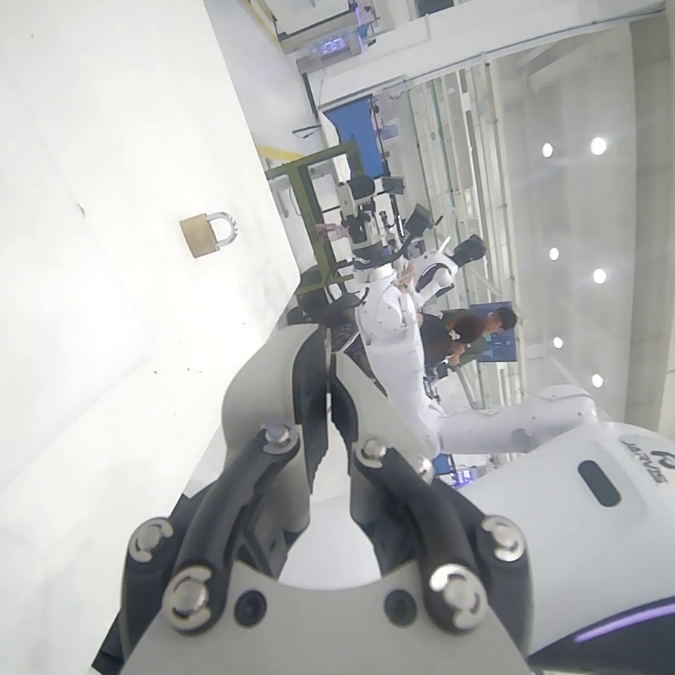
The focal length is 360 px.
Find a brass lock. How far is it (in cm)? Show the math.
Location: (197, 230)
Edge pixels: (205, 214), (216, 250)
Size in pixels = √((216 − 205)² + (250 − 214)²) = 38 px
True size ≈ 4.2 cm
Depth = focal length × true size ÷ size in pixels = 360 × 4.2 ÷ 38 = 39.8 cm
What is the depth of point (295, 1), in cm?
377.5
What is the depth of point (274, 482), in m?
0.086
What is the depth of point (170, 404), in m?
0.330
